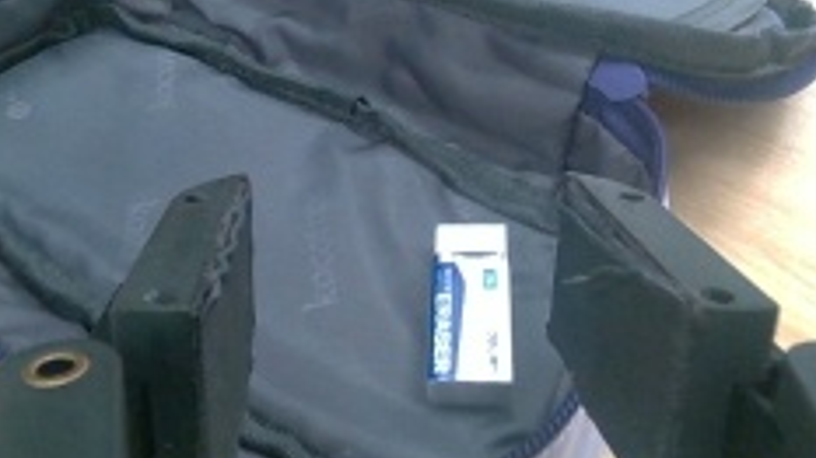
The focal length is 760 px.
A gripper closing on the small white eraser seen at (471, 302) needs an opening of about 0.7 in.
